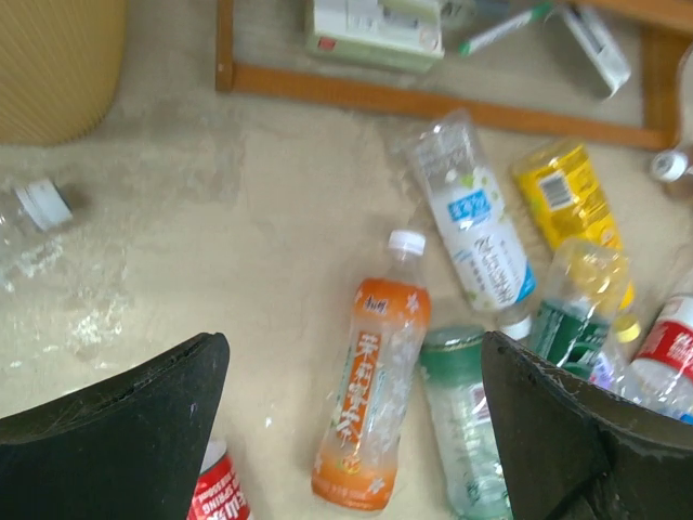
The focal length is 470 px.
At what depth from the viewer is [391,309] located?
35.4cm

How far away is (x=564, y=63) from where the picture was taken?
485 mm

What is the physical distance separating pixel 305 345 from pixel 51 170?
0.758ft

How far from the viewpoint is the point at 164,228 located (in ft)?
1.216

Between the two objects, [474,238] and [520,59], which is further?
[520,59]

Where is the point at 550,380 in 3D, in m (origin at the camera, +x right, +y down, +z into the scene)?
(0.044, 0.026, 0.096)

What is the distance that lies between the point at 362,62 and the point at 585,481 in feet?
1.251

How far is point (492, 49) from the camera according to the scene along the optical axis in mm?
459

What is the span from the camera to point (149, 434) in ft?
0.326

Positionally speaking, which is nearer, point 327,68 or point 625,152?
point 327,68

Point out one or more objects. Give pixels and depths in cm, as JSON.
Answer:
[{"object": "yellow-orange bin", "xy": [8, 65], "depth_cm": 22.9}, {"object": "brown wooden shelf rack", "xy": [429, 104], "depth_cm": 41.8}]

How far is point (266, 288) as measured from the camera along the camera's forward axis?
1.281 ft

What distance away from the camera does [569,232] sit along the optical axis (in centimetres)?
42.4

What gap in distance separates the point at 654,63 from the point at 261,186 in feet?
1.541

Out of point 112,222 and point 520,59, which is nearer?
point 112,222

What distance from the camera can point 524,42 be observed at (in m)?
0.472

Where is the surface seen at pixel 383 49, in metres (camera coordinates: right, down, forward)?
(0.031, -0.171, 0.379)

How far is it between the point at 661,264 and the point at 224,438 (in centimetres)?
50.8
